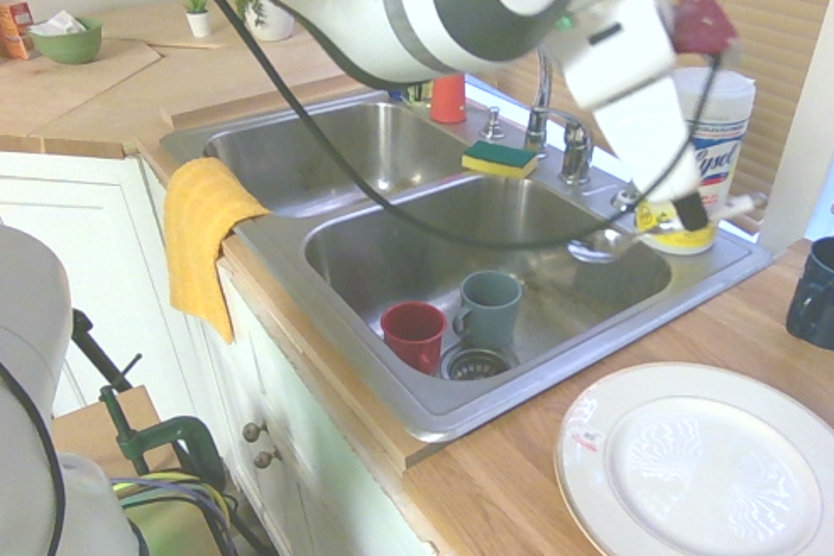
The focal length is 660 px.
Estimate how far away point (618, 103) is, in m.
0.41
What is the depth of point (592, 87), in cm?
41.0
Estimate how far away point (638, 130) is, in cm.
41.5
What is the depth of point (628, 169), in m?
0.43
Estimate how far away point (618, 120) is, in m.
0.41
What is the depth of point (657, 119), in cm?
41.0
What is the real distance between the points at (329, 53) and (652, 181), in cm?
23.2
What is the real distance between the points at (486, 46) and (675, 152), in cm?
14.3
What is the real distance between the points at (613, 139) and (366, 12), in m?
0.17
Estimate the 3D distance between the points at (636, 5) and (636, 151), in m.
0.09
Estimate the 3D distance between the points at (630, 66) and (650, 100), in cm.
2.4
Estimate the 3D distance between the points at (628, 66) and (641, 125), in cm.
3.7
